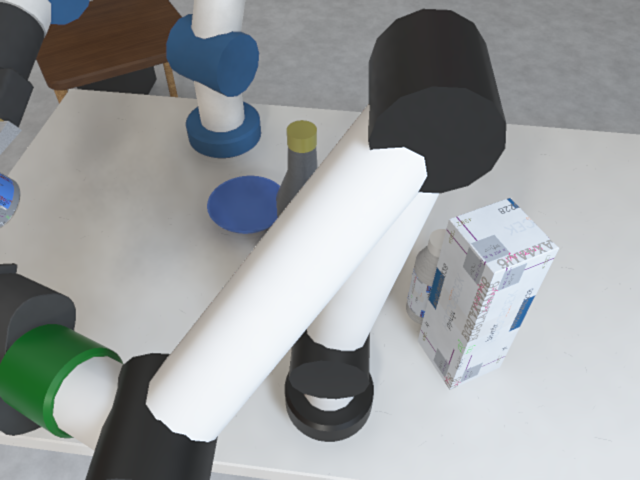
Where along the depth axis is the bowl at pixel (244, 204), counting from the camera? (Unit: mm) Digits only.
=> 807
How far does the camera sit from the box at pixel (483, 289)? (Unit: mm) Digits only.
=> 492
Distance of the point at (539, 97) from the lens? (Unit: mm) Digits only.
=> 2254
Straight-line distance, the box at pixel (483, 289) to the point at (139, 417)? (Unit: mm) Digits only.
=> 301
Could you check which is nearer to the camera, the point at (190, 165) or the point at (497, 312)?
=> point at (497, 312)
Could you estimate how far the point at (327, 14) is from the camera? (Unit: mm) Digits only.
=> 2687
